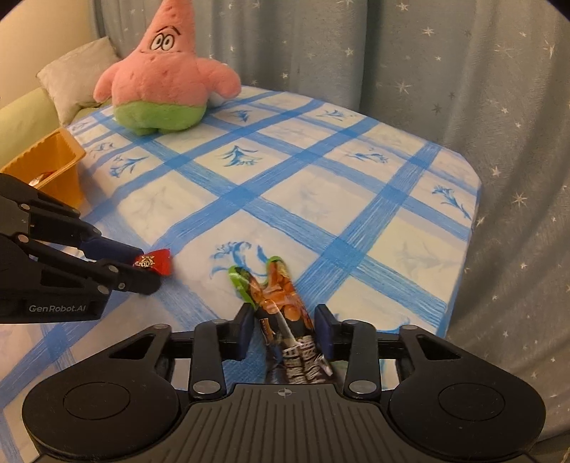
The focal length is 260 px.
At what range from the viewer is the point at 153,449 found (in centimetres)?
3.5

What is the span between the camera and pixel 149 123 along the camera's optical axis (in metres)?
0.327

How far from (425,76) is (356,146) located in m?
0.244

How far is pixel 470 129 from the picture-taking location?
0.345 meters

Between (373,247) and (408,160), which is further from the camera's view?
(408,160)

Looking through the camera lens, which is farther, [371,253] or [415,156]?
[415,156]

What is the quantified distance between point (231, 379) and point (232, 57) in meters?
0.720

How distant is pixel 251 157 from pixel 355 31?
1.023 ft

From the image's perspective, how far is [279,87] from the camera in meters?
0.632

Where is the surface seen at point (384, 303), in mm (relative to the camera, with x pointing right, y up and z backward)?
(70, -40, -176)

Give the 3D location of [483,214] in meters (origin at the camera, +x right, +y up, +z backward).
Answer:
(0.396, 0.064, -0.421)

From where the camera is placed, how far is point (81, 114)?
0.769 metres

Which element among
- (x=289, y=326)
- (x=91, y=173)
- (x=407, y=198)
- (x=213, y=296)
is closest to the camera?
(x=289, y=326)

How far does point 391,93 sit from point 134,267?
53.1 centimetres

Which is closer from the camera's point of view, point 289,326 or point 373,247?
point 289,326

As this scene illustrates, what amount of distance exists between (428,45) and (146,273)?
21.40 inches

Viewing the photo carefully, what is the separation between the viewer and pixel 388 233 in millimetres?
225

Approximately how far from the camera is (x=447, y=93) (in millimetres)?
350

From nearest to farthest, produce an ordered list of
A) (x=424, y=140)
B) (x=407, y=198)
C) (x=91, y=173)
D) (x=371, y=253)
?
1. (x=371, y=253)
2. (x=407, y=198)
3. (x=91, y=173)
4. (x=424, y=140)

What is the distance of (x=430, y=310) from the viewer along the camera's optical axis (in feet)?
0.560

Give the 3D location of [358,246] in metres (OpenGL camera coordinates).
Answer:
(0.061, 0.000, -0.213)

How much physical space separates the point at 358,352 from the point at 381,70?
21.26 inches

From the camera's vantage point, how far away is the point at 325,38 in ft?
1.214
